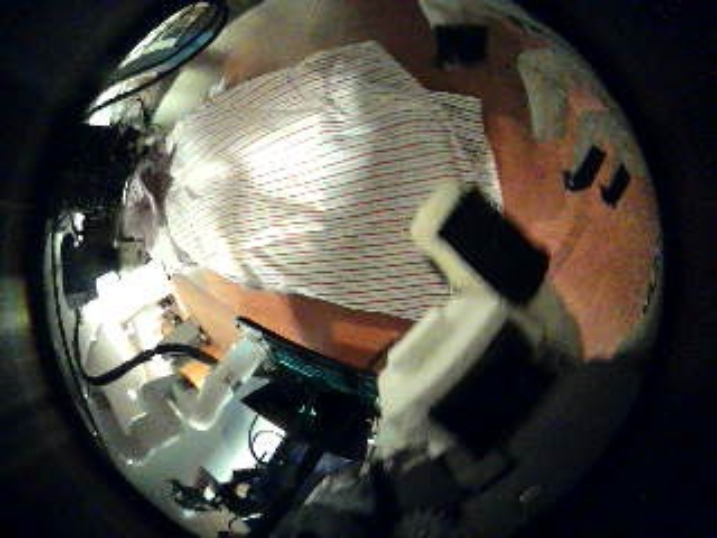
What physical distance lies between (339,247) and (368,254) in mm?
27

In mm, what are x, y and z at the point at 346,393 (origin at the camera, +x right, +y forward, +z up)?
(-18, 401, -359)

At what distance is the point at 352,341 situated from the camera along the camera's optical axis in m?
0.203

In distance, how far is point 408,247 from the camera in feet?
0.413

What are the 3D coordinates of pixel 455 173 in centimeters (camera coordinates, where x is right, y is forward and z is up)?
(6.9, 9.4, 6.1)

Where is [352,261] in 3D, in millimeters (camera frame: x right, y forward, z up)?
(0, 149, 3)

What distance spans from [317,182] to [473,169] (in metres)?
0.119

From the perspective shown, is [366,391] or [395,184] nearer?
[395,184]

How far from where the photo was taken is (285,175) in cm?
13.8

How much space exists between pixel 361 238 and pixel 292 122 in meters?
0.120

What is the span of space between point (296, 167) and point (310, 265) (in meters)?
0.094

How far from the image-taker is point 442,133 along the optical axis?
86 mm

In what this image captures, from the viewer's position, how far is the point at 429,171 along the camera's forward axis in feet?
0.329

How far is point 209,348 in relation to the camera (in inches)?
158.59

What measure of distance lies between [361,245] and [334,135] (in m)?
0.091

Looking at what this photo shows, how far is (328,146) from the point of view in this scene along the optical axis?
0.115 metres

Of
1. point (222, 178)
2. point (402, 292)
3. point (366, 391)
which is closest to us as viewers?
point (402, 292)

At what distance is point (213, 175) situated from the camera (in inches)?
6.76

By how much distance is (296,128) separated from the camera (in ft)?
0.378

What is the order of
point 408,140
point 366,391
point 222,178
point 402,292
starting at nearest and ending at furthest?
point 408,140 → point 402,292 → point 222,178 → point 366,391

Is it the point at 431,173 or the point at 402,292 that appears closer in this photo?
the point at 431,173

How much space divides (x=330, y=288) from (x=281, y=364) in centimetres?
45.7

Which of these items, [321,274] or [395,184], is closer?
[395,184]
